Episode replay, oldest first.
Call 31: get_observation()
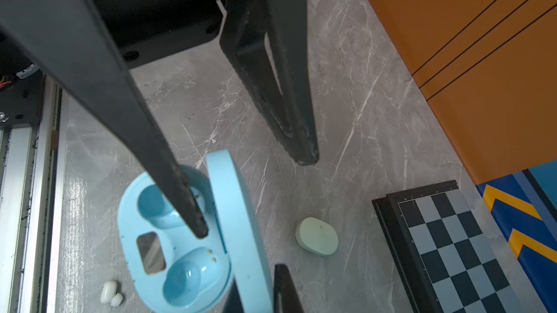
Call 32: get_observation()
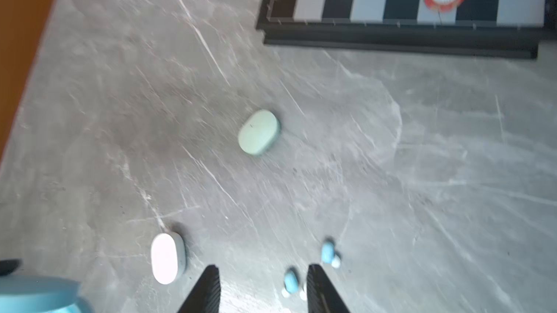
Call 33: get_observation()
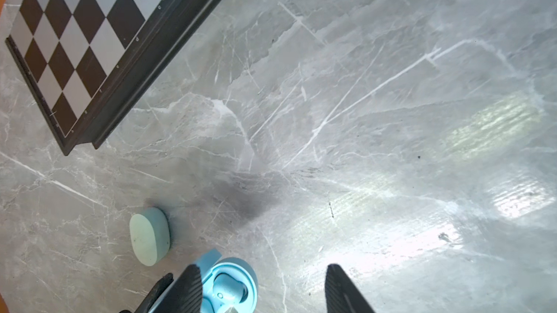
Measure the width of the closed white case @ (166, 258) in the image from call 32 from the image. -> Around 1.9 inches, I'd say.
